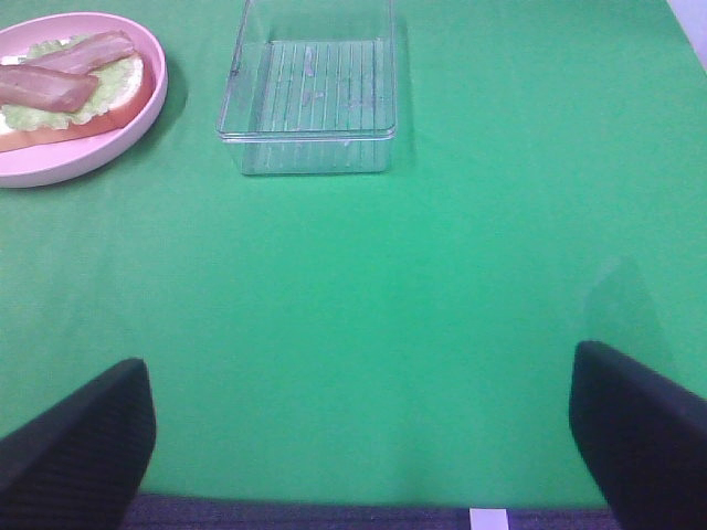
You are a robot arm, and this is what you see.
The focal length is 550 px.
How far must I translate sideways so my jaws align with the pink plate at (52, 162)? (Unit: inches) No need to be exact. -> left: 9 inches
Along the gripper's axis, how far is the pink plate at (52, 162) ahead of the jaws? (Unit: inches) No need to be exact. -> 14 inches
